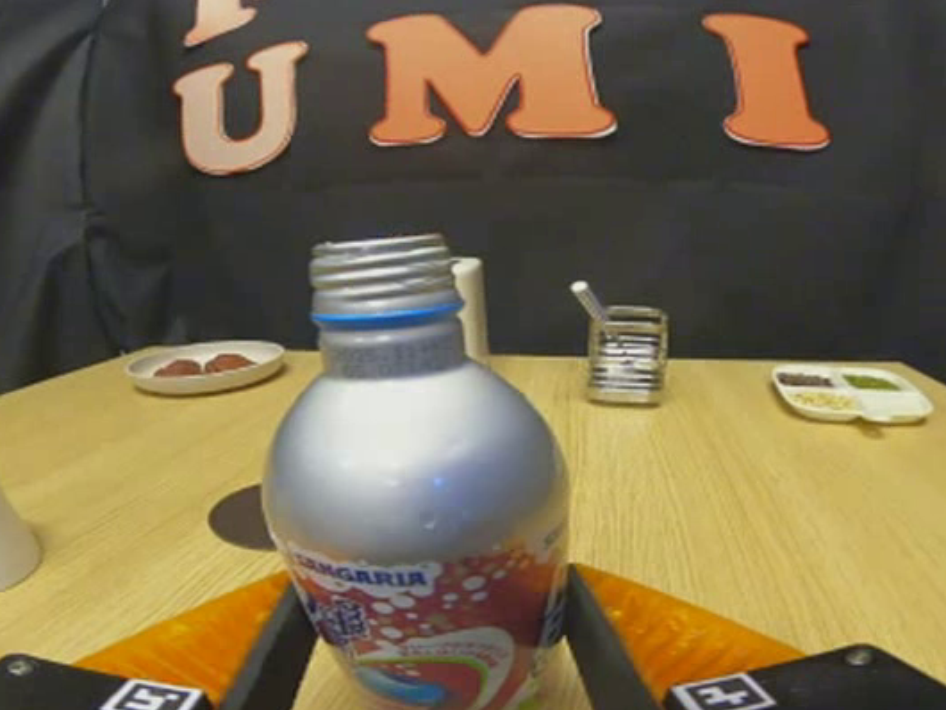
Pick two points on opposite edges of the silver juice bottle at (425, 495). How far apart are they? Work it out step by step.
True size: about 6.1 cm
Endpoints: (263, 495), (568, 495)
Size in pixels = 568 - 263 = 305 px
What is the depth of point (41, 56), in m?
0.790
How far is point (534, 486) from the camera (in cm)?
10.8
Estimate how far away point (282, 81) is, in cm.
85.6
